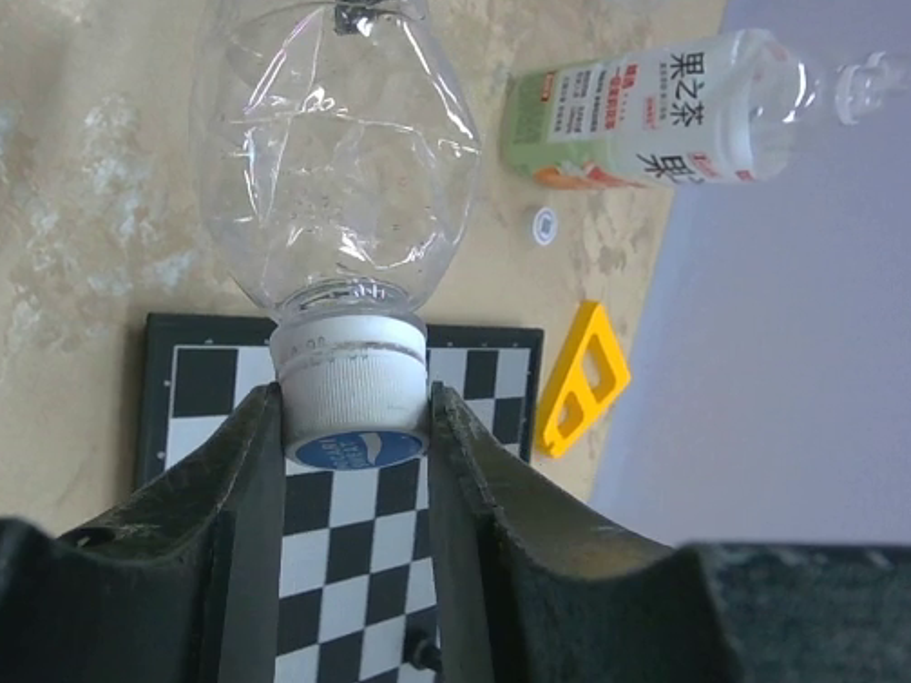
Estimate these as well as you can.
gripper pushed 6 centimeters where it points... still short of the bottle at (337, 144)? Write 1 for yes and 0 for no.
0
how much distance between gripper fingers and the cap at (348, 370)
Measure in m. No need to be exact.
0.02 meters
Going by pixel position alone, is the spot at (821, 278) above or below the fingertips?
above
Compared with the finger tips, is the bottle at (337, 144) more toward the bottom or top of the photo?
top
